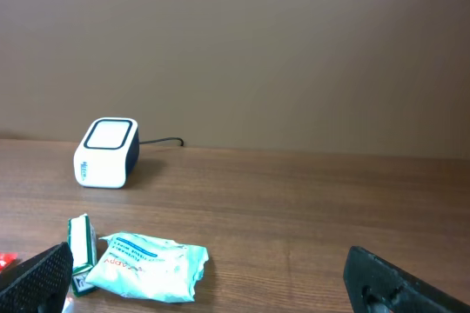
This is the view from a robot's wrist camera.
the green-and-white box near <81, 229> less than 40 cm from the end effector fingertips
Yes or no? yes
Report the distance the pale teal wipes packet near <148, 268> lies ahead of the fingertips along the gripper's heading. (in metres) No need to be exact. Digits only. 0.14
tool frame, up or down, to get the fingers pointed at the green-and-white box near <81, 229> down
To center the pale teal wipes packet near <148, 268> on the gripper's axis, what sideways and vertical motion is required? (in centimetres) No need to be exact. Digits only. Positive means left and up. (6, -15)
